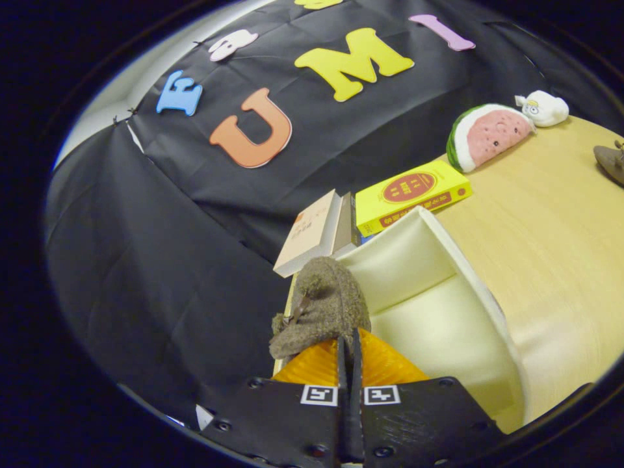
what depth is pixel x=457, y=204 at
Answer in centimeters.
The camera is 36 centimeters from pixel x=457, y=204.
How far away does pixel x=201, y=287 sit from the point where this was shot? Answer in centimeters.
It's 77 centimeters away.
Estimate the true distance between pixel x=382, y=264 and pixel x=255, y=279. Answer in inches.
Around 33 inches, point to point.
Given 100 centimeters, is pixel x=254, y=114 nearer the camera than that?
Yes
